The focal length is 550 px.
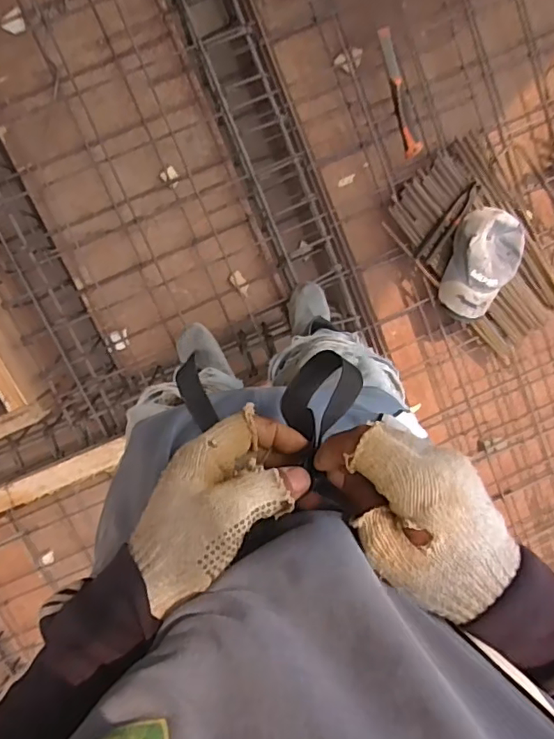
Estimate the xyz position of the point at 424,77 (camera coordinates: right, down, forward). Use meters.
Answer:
(0.383, -0.758, 1.429)

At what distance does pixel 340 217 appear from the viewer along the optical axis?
4.849ft

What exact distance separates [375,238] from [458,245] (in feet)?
0.710

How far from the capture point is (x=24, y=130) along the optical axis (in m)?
1.379

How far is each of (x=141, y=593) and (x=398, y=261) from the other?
1.319m

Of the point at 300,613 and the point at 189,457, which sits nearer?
the point at 300,613

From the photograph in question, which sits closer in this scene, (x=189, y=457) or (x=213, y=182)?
(x=189, y=457)

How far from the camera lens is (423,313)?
1.511 meters

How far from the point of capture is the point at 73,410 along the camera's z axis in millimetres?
1506

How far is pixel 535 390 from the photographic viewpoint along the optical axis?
161.3 centimetres

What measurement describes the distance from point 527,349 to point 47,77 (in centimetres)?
146.4

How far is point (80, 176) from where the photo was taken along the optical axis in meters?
1.356

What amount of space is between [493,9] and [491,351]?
0.897m

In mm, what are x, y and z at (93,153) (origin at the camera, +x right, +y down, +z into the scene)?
(-451, -530, 1346)

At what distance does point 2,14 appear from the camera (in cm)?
131.1

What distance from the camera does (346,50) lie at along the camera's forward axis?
1408mm

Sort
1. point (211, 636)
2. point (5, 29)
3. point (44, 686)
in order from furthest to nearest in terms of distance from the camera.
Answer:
1. point (5, 29)
2. point (44, 686)
3. point (211, 636)

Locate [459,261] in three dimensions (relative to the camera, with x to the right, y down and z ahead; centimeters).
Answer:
(47.1, -27.8, 142.1)

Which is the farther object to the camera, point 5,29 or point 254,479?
point 5,29

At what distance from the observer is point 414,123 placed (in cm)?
143.3

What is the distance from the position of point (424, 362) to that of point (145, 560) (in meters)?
1.348

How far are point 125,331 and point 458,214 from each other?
917 mm

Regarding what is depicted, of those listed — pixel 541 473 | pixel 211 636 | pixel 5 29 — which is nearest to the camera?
pixel 211 636
